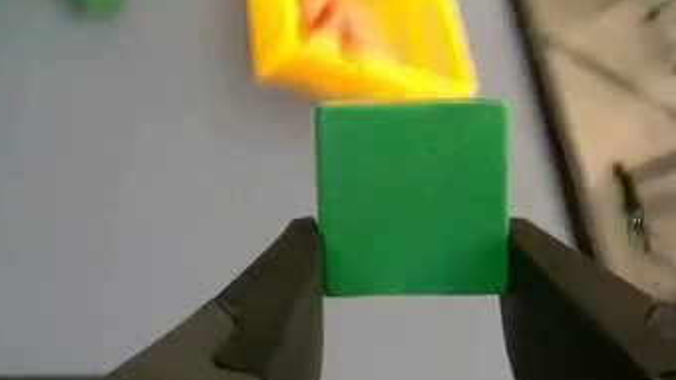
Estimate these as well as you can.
What's the minimum gripper opening that fits around the block at 410,158? A rough figure will do.
3 centimetres.
Tell me how far into the scene the block at 410,158 sits, measured from the camera.
A) 17 centimetres
B) 10 centimetres
C) 28 centimetres
B
